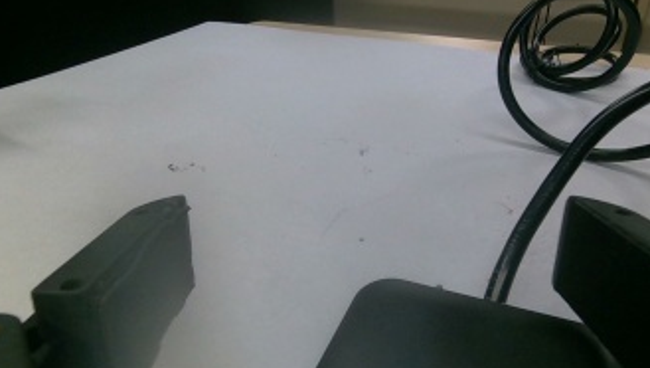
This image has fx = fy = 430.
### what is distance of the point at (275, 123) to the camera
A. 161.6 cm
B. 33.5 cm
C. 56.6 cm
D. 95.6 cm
B

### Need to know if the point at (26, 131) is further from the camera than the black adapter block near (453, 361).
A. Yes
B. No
A

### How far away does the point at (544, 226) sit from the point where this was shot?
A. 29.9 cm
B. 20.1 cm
B

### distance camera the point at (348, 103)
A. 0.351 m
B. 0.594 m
A

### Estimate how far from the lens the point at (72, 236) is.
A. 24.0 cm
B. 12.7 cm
A

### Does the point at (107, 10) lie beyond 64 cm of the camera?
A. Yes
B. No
A

